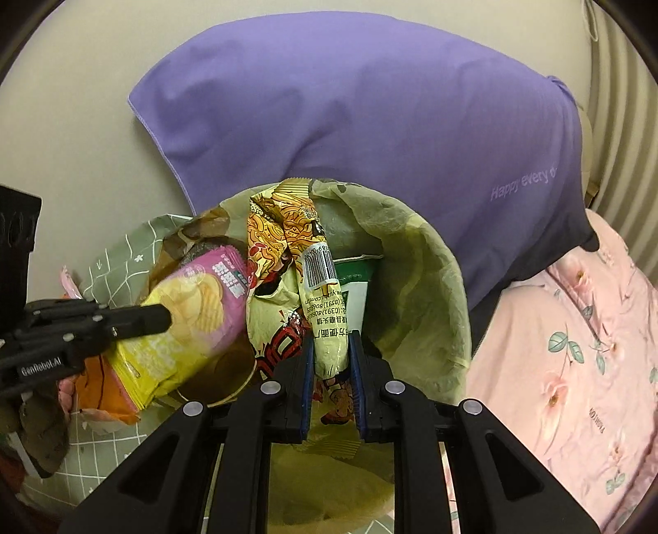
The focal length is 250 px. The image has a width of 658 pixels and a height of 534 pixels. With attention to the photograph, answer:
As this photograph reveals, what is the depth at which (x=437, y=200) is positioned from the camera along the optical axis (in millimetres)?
288

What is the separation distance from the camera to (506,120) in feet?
0.868

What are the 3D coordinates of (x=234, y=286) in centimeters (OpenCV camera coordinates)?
(-6.2, 0.7, 15.5)

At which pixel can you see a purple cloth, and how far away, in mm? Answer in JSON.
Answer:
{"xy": [369, 115], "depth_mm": 201}

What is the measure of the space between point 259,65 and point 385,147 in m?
0.149

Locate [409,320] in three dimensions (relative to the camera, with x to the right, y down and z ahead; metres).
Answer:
(0.046, 0.026, 0.142)

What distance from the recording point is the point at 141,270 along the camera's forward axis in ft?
0.815

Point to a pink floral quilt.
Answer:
(576, 348)

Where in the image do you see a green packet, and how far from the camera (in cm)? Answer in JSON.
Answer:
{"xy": [353, 287], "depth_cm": 16.8}

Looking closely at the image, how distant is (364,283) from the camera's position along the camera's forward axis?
16.9 cm

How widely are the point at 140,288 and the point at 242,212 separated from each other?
184 mm

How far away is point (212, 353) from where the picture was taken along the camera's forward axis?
0.138 m

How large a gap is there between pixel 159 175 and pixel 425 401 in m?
0.378

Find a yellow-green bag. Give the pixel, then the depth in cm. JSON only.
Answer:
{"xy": [427, 263], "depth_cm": 12.4}

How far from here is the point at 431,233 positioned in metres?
0.118

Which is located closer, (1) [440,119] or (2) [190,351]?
(2) [190,351]

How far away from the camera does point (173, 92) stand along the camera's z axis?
0.565 feet

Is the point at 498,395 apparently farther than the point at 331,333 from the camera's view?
Yes

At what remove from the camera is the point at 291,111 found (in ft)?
0.609

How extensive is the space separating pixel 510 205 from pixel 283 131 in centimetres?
39.1

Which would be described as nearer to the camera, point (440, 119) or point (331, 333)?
point (331, 333)

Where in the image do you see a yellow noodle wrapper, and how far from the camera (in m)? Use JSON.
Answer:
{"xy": [288, 254], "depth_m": 0.124}
